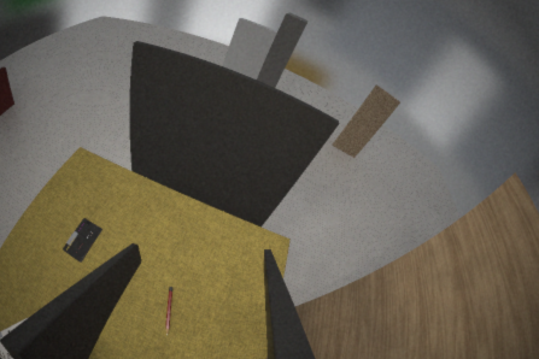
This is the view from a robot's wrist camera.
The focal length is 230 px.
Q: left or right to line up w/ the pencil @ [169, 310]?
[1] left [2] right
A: [1]
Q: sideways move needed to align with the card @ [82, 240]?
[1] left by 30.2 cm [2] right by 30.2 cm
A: [1]
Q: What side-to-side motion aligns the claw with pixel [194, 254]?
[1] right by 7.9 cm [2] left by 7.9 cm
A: [2]
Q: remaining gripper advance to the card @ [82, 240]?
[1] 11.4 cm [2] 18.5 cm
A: [2]
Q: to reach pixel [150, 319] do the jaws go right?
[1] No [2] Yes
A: [1]
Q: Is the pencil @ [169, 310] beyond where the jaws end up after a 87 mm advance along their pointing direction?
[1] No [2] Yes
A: [2]
